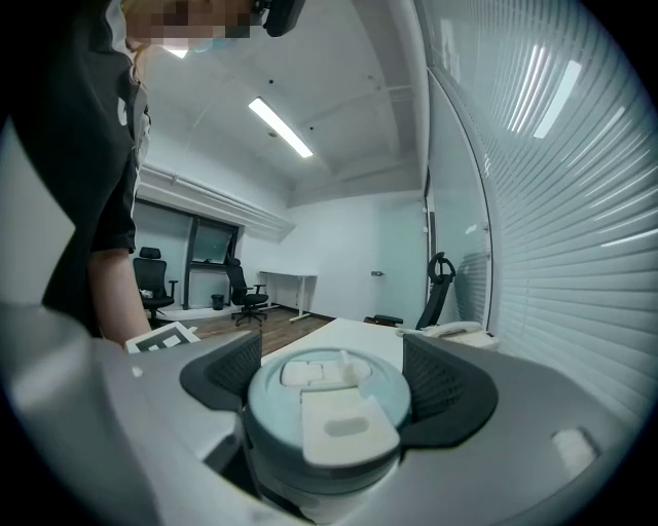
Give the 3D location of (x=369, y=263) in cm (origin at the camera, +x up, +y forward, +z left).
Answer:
(-8.6, 257.3, -62.4)

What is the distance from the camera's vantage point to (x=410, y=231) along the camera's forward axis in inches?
90.91

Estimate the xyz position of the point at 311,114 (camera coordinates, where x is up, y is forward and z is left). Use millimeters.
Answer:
(2287, 1930, 342)

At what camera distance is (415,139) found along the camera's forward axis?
2.149 metres

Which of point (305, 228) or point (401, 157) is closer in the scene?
point (401, 157)

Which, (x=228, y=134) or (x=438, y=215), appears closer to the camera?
(x=438, y=215)

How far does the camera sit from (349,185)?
2.967 meters

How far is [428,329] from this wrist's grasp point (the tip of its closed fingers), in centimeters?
58.0

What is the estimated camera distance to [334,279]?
2.854 m

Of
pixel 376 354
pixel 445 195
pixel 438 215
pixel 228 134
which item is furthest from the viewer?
pixel 228 134

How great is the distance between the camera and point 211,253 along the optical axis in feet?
8.442

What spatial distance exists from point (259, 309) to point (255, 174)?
2901mm

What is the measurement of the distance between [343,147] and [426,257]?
98.76 inches

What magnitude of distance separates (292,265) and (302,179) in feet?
7.109

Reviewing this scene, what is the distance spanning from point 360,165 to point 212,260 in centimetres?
353.3

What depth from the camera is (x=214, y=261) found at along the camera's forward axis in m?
2.654

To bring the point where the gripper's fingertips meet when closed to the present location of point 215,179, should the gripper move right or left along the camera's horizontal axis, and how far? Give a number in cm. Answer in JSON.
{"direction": "left", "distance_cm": 201.0}

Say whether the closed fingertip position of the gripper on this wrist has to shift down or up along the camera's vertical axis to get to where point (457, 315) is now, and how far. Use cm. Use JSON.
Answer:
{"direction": "down", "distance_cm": 29.0}

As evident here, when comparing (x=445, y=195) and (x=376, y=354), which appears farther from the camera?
(x=445, y=195)

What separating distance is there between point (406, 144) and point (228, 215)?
3.514m

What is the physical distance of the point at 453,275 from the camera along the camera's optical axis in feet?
2.406

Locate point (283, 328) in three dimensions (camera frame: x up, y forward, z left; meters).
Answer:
(-1.139, 2.343, 0.803)

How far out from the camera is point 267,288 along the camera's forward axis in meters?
3.405

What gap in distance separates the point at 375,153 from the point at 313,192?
1.591 m

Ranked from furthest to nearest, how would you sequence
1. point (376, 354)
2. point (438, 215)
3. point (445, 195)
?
point (438, 215) → point (445, 195) → point (376, 354)

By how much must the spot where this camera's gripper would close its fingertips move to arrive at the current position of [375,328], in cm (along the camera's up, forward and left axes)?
(-25.0, 52.1, -19.4)

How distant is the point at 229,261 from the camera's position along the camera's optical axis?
2.568 metres
